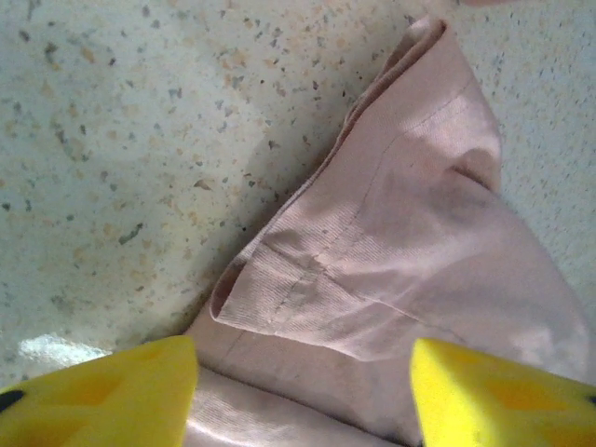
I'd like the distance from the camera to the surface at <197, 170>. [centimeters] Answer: 10.6 centimeters.
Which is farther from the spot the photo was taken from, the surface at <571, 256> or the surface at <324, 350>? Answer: The surface at <571, 256>.
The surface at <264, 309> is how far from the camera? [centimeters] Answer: 12.2 centimeters.
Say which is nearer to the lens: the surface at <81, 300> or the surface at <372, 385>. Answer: The surface at <81, 300>.
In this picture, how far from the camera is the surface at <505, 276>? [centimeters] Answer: 20.9 centimeters.
